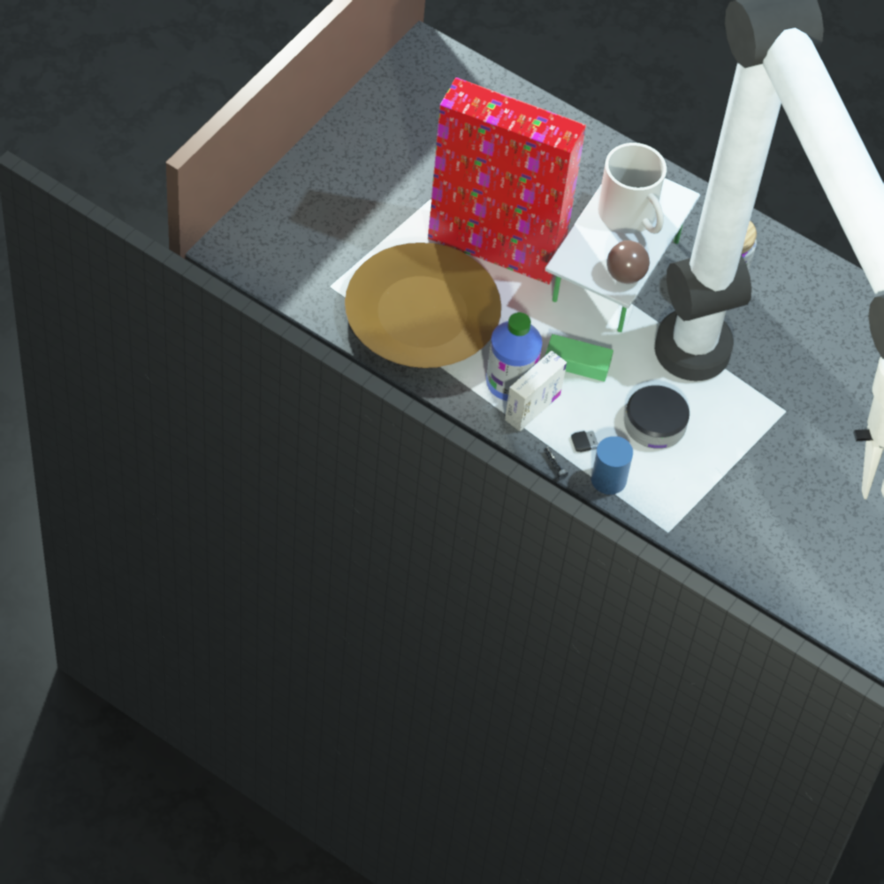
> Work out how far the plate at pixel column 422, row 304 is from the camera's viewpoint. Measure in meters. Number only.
3.50
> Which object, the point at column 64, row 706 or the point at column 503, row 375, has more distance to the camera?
point at column 64, row 706
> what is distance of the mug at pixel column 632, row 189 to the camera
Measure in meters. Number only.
3.41
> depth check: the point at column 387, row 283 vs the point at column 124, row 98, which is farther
point at column 124, row 98
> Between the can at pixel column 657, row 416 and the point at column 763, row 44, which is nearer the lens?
point at column 763, row 44
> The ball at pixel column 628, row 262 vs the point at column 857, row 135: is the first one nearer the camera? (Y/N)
N
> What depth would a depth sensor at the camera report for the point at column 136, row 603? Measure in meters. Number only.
3.63
